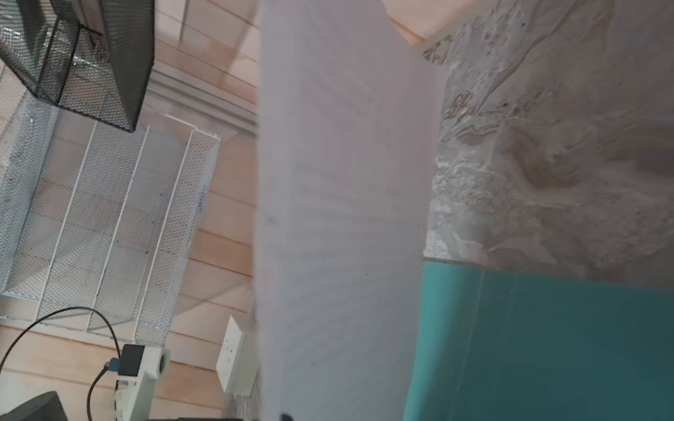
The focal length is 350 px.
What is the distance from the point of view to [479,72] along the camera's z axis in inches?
11.44

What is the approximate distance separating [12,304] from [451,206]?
66.6 centimetres

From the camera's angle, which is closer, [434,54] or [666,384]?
[666,384]

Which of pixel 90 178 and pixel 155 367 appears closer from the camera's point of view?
pixel 155 367

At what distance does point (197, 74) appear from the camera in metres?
0.577

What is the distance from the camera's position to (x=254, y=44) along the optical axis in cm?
47.6

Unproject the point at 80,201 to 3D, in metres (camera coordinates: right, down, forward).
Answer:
(-0.437, -0.016, 0.524)

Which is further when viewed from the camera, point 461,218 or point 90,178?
point 90,178

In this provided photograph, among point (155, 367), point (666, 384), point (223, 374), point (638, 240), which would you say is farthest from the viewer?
point (223, 374)

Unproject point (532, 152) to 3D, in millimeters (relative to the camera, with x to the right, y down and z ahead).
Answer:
(107, -30, 232)

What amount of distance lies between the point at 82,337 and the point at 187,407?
0.231 m

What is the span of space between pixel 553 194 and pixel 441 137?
0.347ft

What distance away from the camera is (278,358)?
83 mm

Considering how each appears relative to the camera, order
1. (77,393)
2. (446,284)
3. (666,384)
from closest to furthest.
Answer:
1. (666,384)
2. (446,284)
3. (77,393)

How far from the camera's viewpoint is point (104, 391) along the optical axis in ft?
1.768

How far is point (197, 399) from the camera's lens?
2.016 feet

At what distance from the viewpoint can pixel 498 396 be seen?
0.196 meters

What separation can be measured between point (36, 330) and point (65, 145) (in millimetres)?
303

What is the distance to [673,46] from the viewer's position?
0.636 feet

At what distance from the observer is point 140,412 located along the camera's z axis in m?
0.307

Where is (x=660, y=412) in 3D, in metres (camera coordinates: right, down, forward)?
(0.113, 0.069, 0.150)

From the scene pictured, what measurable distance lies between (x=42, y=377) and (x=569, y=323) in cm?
71.7

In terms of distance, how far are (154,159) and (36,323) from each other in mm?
326
